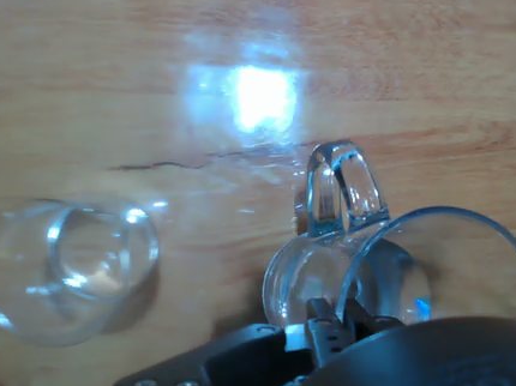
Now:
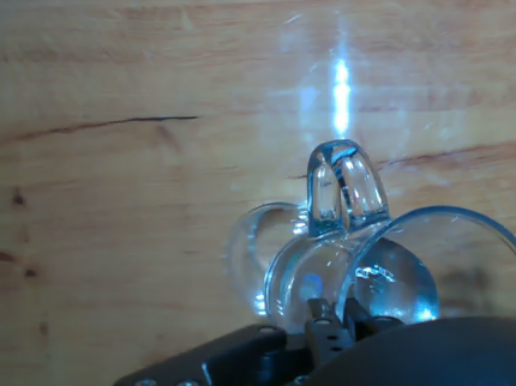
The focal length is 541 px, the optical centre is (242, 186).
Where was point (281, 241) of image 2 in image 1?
[95, 245]
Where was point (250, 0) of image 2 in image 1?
out of view
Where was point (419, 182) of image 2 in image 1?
[251, 179]
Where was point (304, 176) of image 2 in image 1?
[120, 168]
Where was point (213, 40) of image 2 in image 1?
out of view
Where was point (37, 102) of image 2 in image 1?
out of view
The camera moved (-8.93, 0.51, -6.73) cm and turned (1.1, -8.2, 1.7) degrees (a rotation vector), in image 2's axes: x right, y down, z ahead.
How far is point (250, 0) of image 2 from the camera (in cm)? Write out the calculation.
In image 1: out of view, so can't triangulate
Depth by eye ≈ 49.5 cm
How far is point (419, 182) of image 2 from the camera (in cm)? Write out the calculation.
In image 1: (251, 179)
Lens distortion: small
Without the rotation = (251, 179) rotated by (-1.1, 8.2, -1.7) degrees = (329, 188)
Disparity in x = 329 - 419 = -90 px
Pixels from centre = 329 - 242 = 87 px
Depth = (focal length × move right - pixels from centre × move ahead) / disparity = (541 × (-8.93) - 87 × (-6.73)) / (-90) = (-4831.13 - (-585.51)) / (-90) = -4245.62 / (-90) = 47.2 cm
